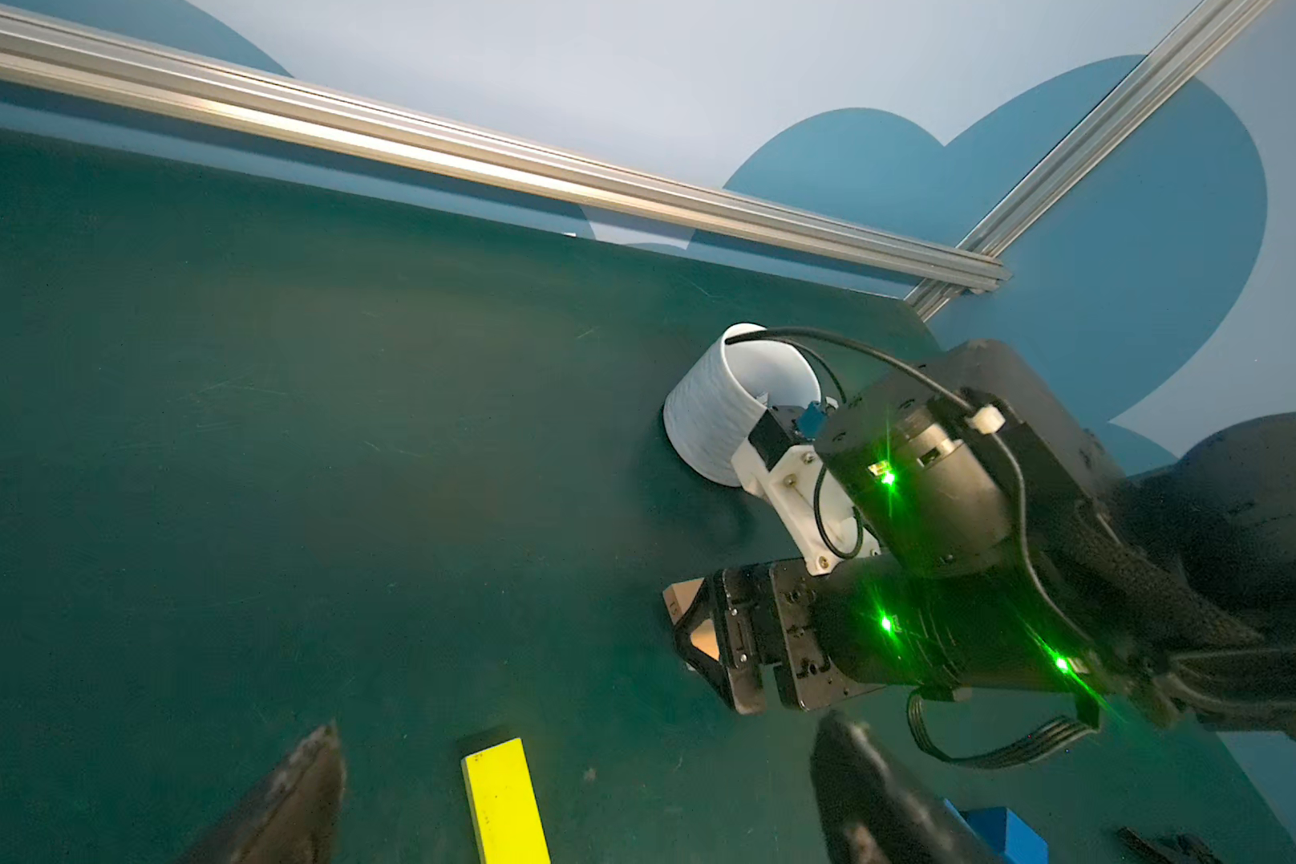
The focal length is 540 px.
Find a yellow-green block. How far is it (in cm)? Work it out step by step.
Location: (504, 809)
Edge pixels: (471, 814), (535, 800)
Span in the image = sqrt((535 - 471)^2 + (814 - 800)^2) = 66 px
True span ≈ 3.0 cm
Depth = focal length * true span / span in the image = 540 * 3.0 / 66 = 24.5 cm
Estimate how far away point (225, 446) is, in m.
0.319
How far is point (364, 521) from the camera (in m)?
0.325
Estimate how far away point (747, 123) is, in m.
0.530
